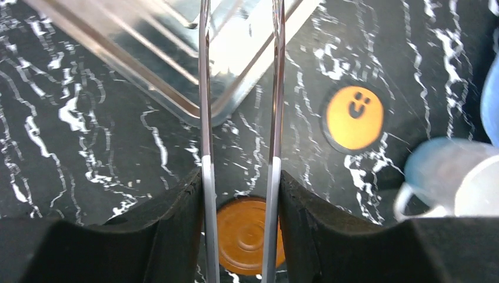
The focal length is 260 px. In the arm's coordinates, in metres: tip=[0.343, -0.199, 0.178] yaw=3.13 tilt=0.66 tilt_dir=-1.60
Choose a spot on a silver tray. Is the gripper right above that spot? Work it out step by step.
Silver tray: pixel (139, 32)
Where the gripper would land: (241, 130)
Error right in the picture ~ -0.112 m
Error up in the picture ~ 0.109 m
Picture right, in the arm's axes = (cos(yaw), sin(yaw)) = (cos(3.13), sin(3.13)) = (-1.000, 0.012)
Picture up, in the arm's axes = (-sin(yaw), cos(yaw)) = (-0.012, -1.000)
Move = error right * picture right + error up * picture up = -0.112 * (-1.000, 0.012) + 0.109 * (-0.012, -1.000) = (0.111, -0.110) m
Target = tip + move = (0.343, -0.199) + (0.111, -0.110) = (0.454, -0.309) m
Length of the move = sqrt(0.111**2 + (-0.110)**2) = 0.156 m
Lined up (within 0.02 m)? 0.156 >= 0.02, so no
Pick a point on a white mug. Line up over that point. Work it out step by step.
White mug: pixel (451, 170)
Where the gripper would land: (241, 130)
Error right in the picture ~ 0.206 m
Error up in the picture ~ -0.029 m
Picture right, in the arm's axes = (cos(yaw), sin(yaw)) = (cos(3.13), sin(3.13)) = (-1.000, 0.012)
Picture up, in the arm's axes = (-sin(yaw), cos(yaw)) = (-0.012, -1.000)
Move = error right * picture right + error up * picture up = 0.206 * (-1.000, 0.012) + (-0.029) * (-0.012, -1.000) = (-0.206, 0.031) m
Target = tip + move = (0.343, -0.199) + (-0.206, 0.031) = (0.137, -0.168) m
Length of the move = sqrt((-0.206)**2 + 0.031**2) = 0.208 m
Lined up to begin with (within 0.02 m)? 0.208 >= 0.02, so no
